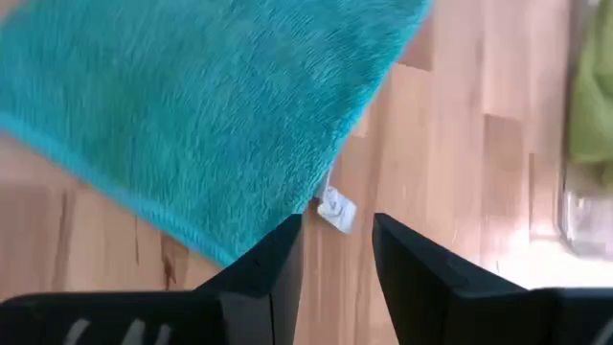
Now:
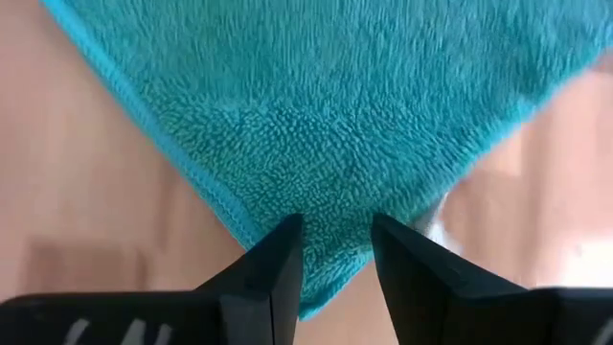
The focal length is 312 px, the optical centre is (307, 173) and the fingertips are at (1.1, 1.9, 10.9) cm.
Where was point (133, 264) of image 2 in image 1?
[57, 200]
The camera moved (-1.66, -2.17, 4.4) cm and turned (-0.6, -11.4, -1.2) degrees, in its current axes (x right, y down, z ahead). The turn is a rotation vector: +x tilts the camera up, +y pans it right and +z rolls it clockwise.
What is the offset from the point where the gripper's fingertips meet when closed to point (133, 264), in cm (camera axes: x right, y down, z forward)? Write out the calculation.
Match in image 1: (57, 200)
Lens distortion: small
Without the rotation = (57, 200) rotated by (0.6, 11.4, 1.2) degrees = (146, 190)
Shift in y = 190 - 264 = -74 px
Pixels from centre = 190 - 173 = 17 px
Depth = (focal length * move down - pixels from centre * move ahead) / shift = (312 * (-2.17) - 17 * 4.4) / (-74) = (-677.04 - 74.8) / (-74) = -751.84 / (-74) = 10.2 cm
Right of the camera = (x - centre x) * depth / focal length = (133 - 307) * 10.2 / 312 = -5.7 cm
Down from the camera = (y - centre y) * depth / focal length = (264 - 173) * 10.2 / 312 = 3.0 cm
From the fingertips = (right, down, depth) - fingertips = (-5.7, 3.0, 10.2) - (1.1, 1.9, 10.9) = (-6.8, 1.1, -0.7) cm
Would the fingertips close on that exact spot? no
